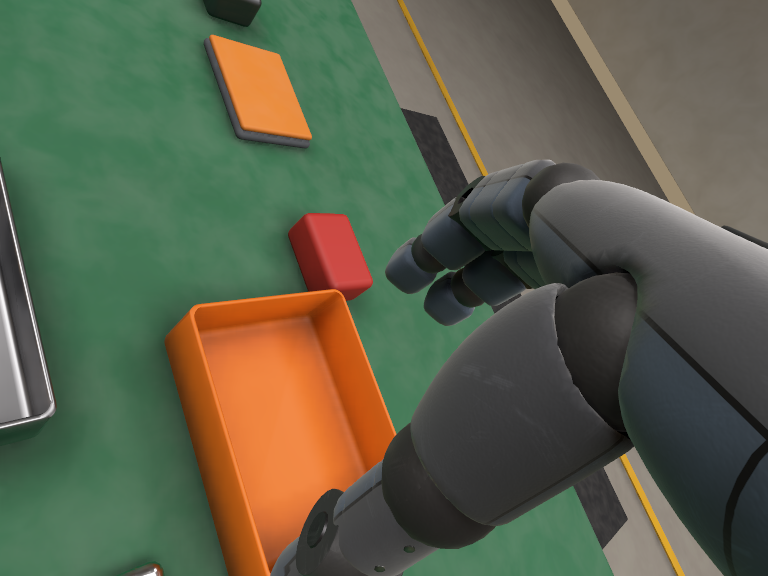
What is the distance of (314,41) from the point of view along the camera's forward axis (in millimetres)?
748

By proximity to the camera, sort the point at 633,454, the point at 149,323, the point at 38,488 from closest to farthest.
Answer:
the point at 38,488 < the point at 149,323 < the point at 633,454

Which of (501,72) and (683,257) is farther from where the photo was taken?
(501,72)

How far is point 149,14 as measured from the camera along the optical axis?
558mm

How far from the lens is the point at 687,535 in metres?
2.541

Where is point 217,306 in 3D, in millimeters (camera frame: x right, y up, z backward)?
(-127, -14, -386)

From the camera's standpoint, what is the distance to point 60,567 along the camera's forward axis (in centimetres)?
30.7

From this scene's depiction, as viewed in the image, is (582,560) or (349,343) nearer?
(349,343)

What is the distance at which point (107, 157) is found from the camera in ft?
1.470

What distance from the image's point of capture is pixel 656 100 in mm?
6179

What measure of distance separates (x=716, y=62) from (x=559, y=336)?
23.796ft

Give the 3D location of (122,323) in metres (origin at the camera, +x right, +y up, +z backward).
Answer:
(-0.204, -0.028, -0.393)

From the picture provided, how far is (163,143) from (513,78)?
3.964m

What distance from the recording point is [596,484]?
86.88 inches

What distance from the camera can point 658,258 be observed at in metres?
0.067

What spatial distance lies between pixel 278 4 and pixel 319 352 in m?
0.536

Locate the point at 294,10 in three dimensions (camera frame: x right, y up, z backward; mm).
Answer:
(-133, 413, -750)

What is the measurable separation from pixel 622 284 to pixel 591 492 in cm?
241.8

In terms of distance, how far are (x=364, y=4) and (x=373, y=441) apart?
2.968 meters

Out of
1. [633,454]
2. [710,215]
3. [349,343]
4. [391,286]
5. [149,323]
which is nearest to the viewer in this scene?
[149,323]

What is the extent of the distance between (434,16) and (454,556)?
3.659 metres

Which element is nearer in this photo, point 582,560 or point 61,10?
point 61,10

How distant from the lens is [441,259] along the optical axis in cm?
16.4
